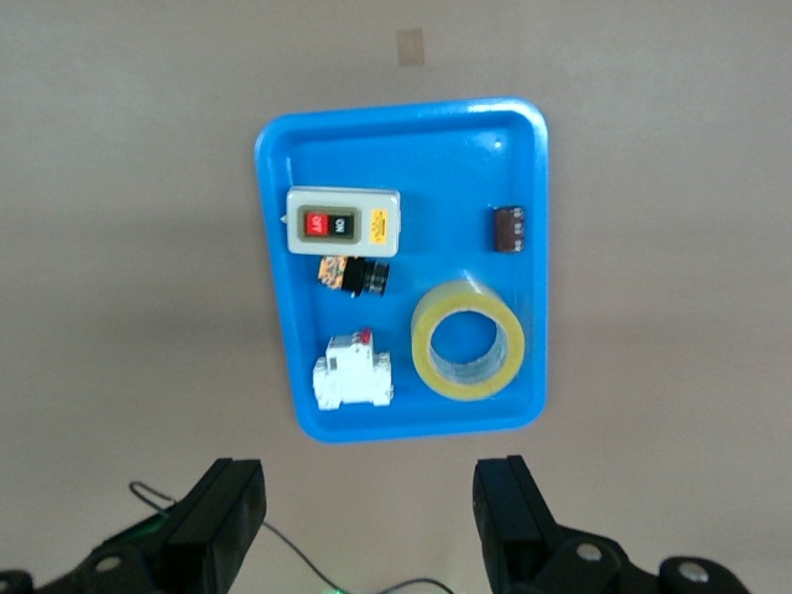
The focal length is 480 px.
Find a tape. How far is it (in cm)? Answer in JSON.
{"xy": [474, 380], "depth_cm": 48.3}
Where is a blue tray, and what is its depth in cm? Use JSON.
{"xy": [460, 160], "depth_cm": 46.0}
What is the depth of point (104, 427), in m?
0.54
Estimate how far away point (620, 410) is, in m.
0.54
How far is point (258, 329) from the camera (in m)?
0.51
